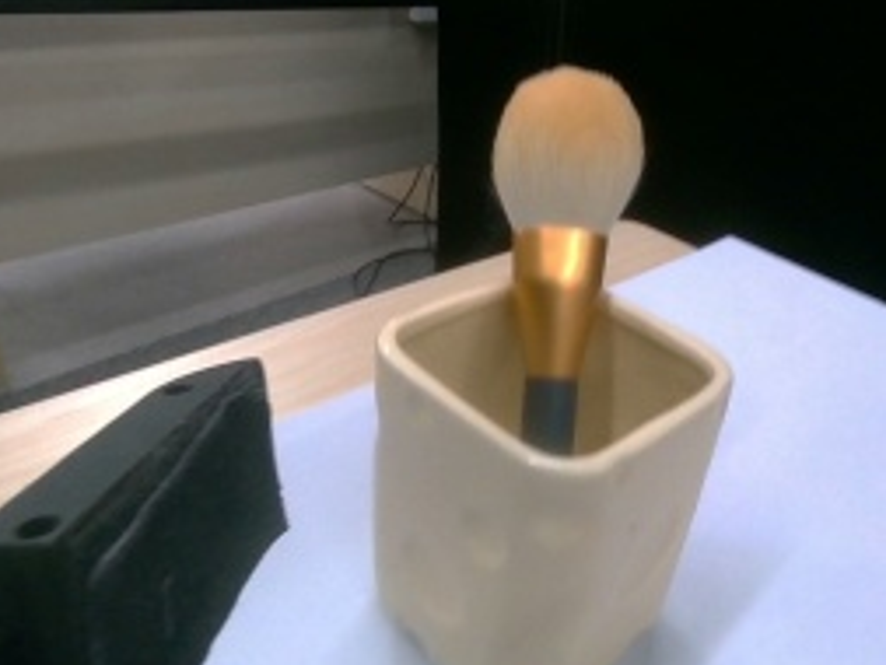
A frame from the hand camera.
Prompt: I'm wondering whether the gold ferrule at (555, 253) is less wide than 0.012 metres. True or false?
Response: false

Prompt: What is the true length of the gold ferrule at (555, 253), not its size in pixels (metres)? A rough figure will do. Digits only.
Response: 0.04

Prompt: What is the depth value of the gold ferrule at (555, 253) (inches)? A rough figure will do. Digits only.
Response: 9

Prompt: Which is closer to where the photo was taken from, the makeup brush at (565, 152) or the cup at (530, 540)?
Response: cup

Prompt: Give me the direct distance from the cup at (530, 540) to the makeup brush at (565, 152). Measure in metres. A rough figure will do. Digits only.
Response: 0.11

